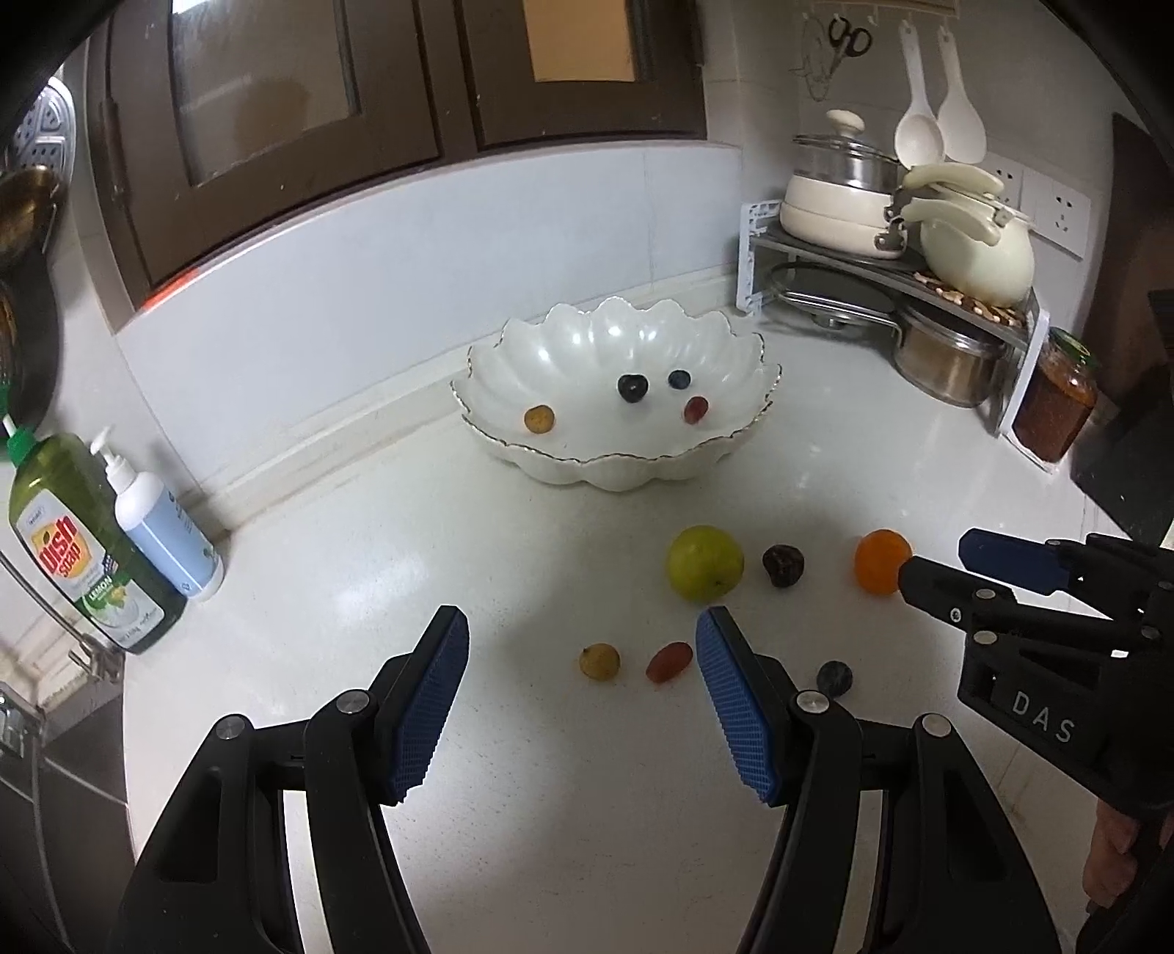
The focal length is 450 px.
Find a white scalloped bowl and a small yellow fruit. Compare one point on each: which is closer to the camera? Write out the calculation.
White scalloped bowl: pixel (564, 362), depth ≈ 47.2 cm
Small yellow fruit: pixel (706, 561), depth ≈ 25.6 cm
Compare the depths: 25.6 < 47.2
Closer: small yellow fruit
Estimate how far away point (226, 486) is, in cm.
36.6
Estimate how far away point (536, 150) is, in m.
0.390
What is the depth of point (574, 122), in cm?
40.5
